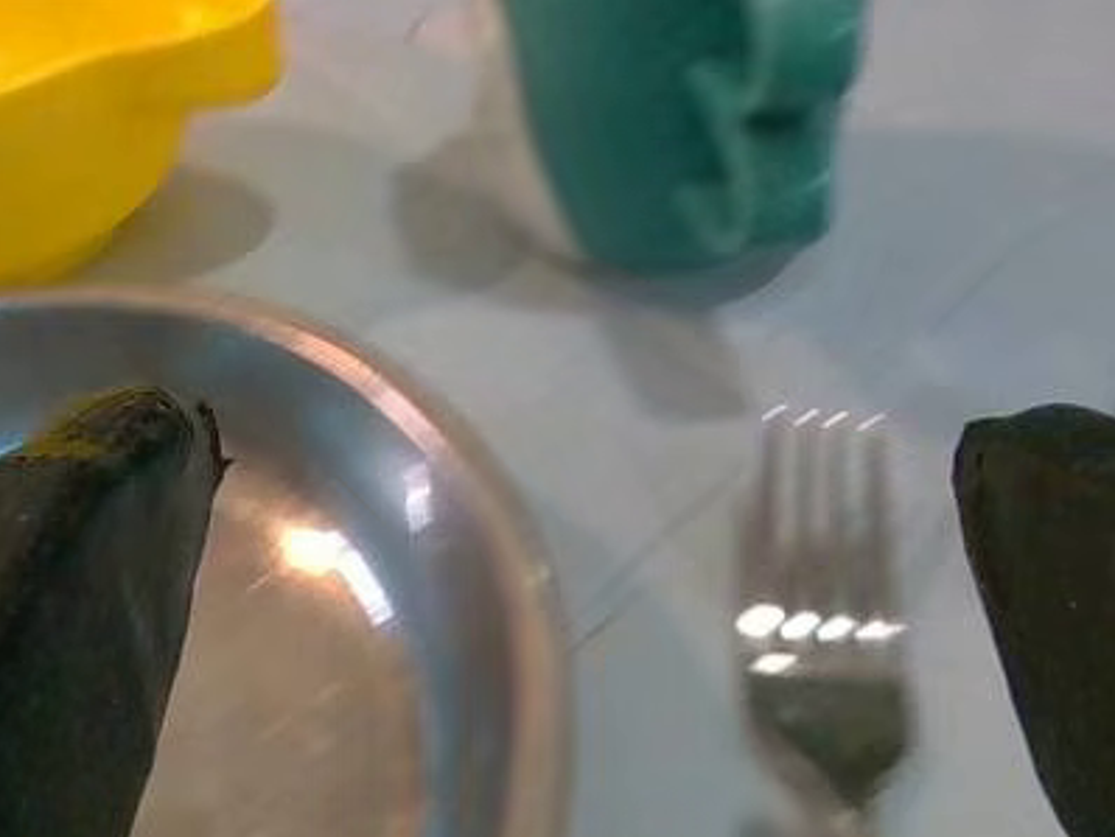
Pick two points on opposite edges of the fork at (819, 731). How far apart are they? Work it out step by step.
Actual span ≈ 2.0 cm
Opposite edges: (758, 734), (906, 729)
Span in the image = √((906 − 758)² + (734 − 729)²) = 148 px
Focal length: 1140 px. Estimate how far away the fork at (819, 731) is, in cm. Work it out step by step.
Depth = focal length × actual span ÷ span in the image = 1140 × 2.0 ÷ 148 = 15.4 cm
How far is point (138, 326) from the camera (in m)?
0.185
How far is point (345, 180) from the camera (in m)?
0.277
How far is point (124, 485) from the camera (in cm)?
7.6
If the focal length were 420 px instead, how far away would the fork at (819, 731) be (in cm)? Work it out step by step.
Depth = focal length × actual span ÷ span in the image = 420 × 2.0 ÷ 148 = 5.7 cm
